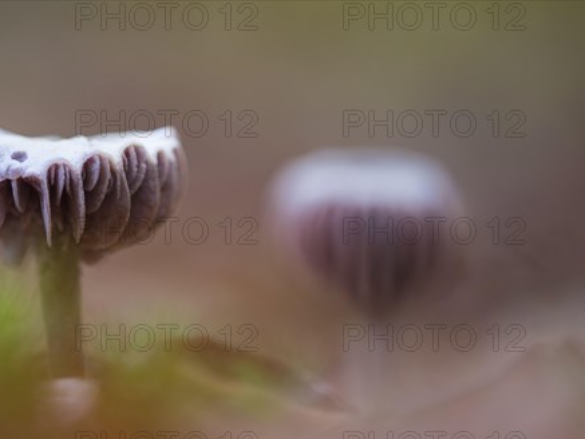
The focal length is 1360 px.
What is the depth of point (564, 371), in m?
0.16
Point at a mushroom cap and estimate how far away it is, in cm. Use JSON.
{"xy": [40, 185], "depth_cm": 14.7}
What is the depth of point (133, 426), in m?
0.14
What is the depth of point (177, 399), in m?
0.15
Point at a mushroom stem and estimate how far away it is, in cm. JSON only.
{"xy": [62, 308], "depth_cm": 15.7}
